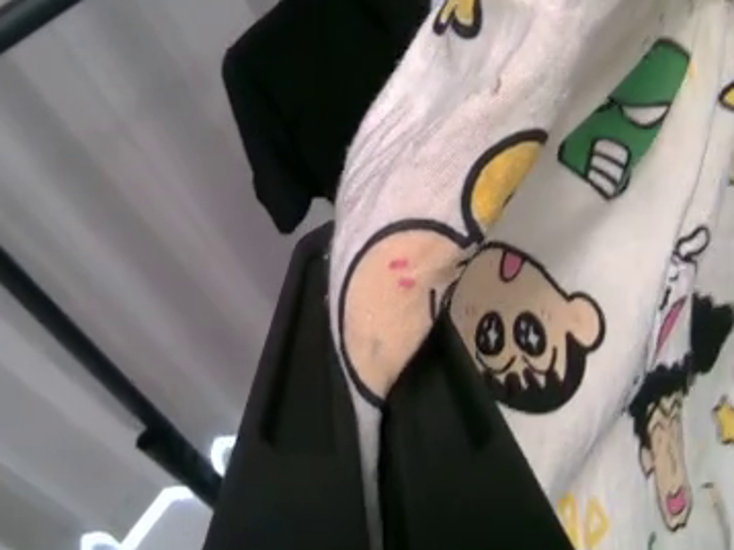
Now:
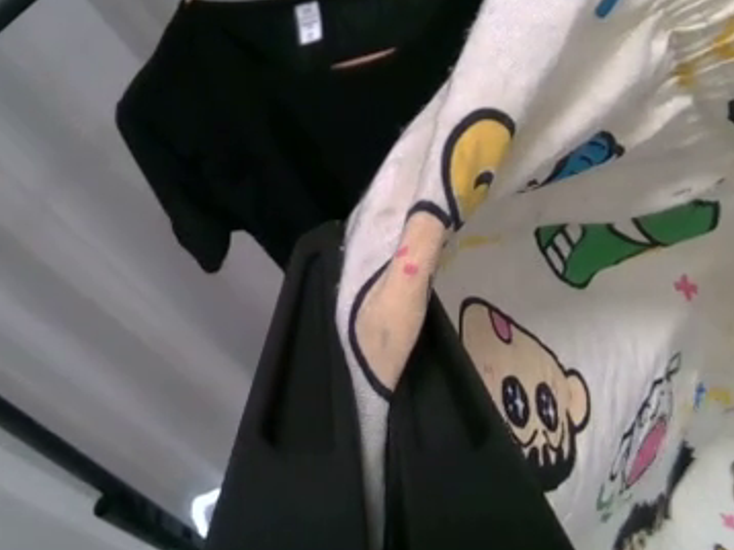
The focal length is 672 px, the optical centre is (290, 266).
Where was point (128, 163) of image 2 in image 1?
[219, 108]
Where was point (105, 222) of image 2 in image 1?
[186, 163]
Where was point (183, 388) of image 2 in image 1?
[230, 337]
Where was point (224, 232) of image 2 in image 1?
[306, 197]
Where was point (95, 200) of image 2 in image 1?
[181, 139]
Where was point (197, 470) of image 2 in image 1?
[222, 411]
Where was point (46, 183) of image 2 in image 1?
[137, 115]
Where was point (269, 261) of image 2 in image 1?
hidden
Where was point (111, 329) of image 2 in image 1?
[173, 267]
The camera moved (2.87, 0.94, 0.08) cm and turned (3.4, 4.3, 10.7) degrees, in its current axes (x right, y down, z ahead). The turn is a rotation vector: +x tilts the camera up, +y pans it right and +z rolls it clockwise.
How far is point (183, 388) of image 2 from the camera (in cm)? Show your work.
In image 1: (230, 337)
Lens distortion: small
With the camera's turn undone = (230, 337) rotated by (-3.4, -4.3, -10.7) degrees = (197, 393)
Parallax in x = 197 - 183 = 14 px
Pixels from centre = 197 - 290 = -93 px
Depth = (focal length * move right - pixels from centre * move ahead) / parallax = (672 * 2.87 - (-93) * 0.08) / 14 = (1928.64 - (-7.44)) / 14 = 1936.08 / 14 = 138.3 cm
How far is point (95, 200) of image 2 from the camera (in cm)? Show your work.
In image 1: (181, 139)
Lens distortion: small
With the camera's turn undone = (181, 139) rotated by (-3.4, -4.3, -10.7) degrees = (112, 205)
Parallax in x = 112 - 95 = 17 px
Pixels from centre = 112 - 290 = -178 px
Depth = (focal length * move right - pixels from centre * move ahead) / parallax = (672 * 2.87 - (-178) * 0.08) / 17 = (1928.64 - (-14.24)) / 17 = 1942.88 / 17 = 114.3 cm
